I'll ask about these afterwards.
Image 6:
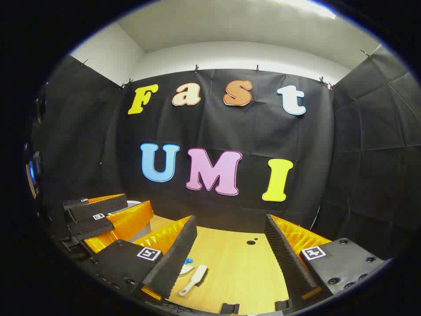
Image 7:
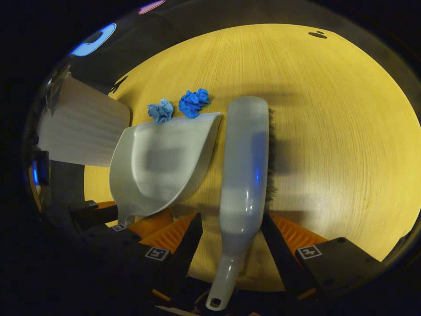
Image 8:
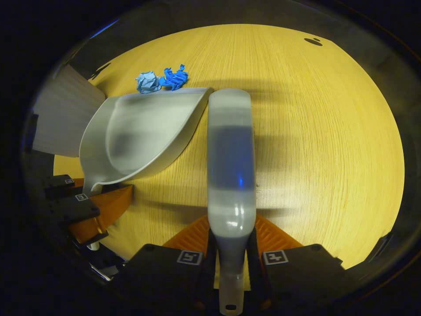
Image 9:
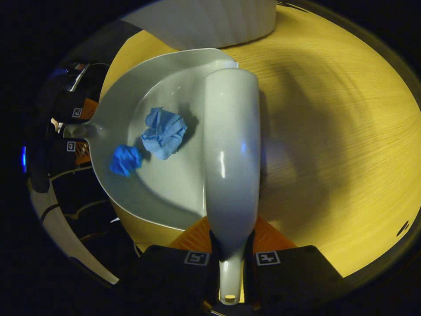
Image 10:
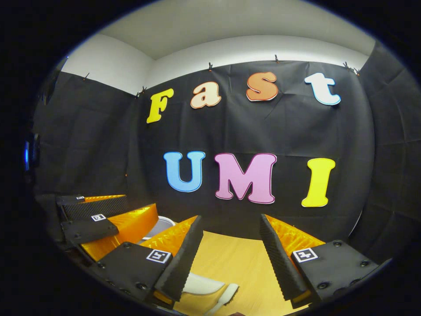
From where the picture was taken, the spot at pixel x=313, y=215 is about 53 cm away.
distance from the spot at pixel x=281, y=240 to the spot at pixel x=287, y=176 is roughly 60 cm
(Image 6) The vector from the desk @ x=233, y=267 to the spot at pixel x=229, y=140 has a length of 89 cm.
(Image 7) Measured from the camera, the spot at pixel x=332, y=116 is 12 cm away.
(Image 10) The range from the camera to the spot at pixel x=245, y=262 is 46 cm.
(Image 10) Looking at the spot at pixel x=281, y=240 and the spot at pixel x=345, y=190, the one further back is the spot at pixel x=345, y=190.
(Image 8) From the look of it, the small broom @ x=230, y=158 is 9 cm from the camera.
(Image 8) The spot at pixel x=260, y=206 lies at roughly 14 cm from the camera.
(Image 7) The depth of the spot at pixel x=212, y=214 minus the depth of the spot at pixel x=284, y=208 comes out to 3 cm.
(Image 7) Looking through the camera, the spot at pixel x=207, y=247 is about 16 cm away.
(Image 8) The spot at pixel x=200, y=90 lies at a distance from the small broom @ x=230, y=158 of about 14 cm.
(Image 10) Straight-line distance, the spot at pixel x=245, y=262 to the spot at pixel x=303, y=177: 54 cm.
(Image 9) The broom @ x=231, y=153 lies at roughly 9 cm from the camera.
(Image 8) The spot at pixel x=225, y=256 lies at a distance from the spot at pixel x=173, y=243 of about 5 cm.
